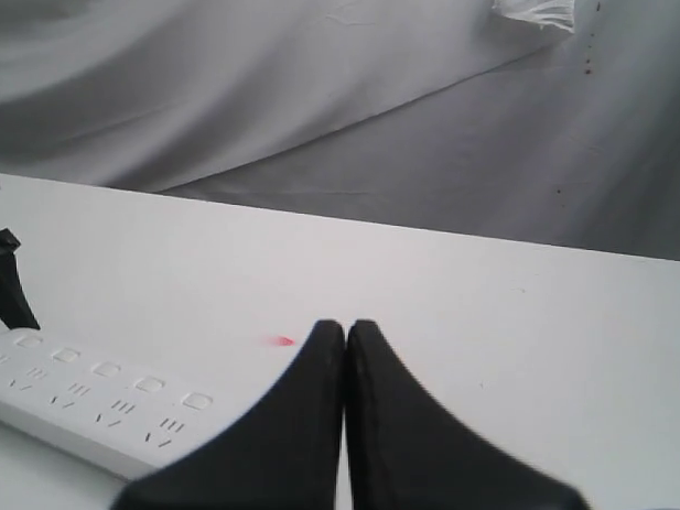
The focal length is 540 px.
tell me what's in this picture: a black gripper points out over a white table with a white strip of outlets on the left and a grey sheet hanging behind.
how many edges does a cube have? 12 edges
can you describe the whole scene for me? a mostly empty white table fills the view, with a white power strip on the left and a small black object at its far end. black gripper fingers reach in from the bottom, and there's a faint reddish mark on the tabletop. a wrinkled grey sheet hangs behind the table.
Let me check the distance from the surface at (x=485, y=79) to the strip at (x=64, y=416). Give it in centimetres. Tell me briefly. About 94.7 cm apart.
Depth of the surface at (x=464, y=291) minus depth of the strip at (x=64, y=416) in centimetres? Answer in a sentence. The surface at (x=464, y=291) is 21.2 cm farther back.
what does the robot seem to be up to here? it seems to be doing something with a white power strip on a table, maybe plugging in or unplugging something.
